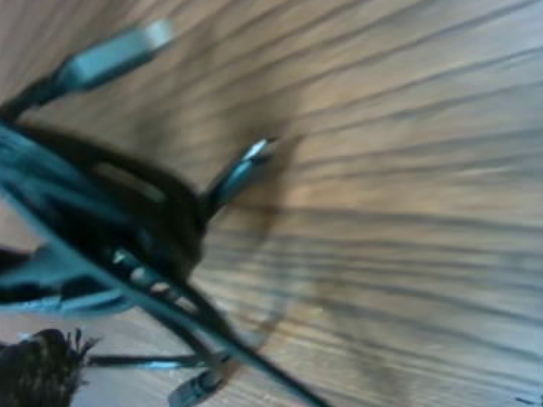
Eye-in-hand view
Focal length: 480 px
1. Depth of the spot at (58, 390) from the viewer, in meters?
0.092 meters
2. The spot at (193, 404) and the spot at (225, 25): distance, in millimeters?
177 millimeters
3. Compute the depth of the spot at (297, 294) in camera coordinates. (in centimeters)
16.2 centimeters
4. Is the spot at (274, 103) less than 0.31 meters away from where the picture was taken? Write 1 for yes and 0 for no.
1
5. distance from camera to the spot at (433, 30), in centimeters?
10.3 centimeters
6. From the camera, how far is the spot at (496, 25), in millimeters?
93 millimeters
